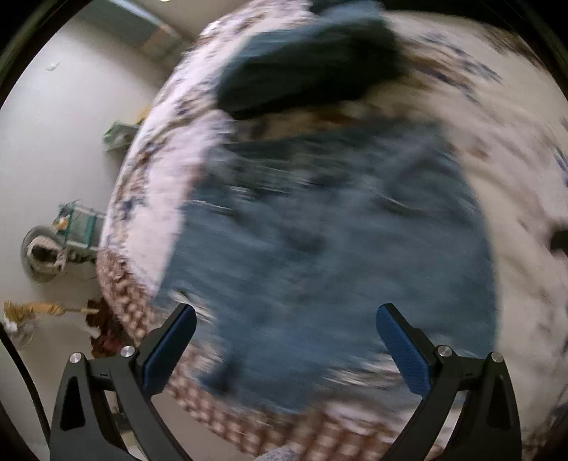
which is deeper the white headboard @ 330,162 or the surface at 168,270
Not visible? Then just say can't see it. can't see it
Do you have the folded dark denim garment in sight? yes
